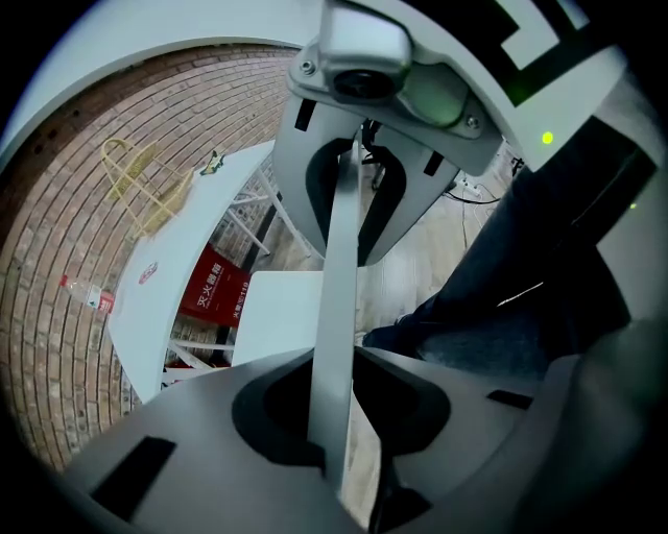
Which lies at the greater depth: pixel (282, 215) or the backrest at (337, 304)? Pixel (282, 215)
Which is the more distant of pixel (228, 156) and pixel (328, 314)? Pixel (228, 156)
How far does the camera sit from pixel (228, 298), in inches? 28.5 inches
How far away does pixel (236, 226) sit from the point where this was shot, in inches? 38.1 inches
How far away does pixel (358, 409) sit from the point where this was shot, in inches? 25.0 inches
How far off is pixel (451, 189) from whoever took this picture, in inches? 45.7 inches
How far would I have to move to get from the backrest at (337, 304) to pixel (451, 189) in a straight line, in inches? 66.1 inches
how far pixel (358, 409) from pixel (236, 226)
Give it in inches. 52.0 inches
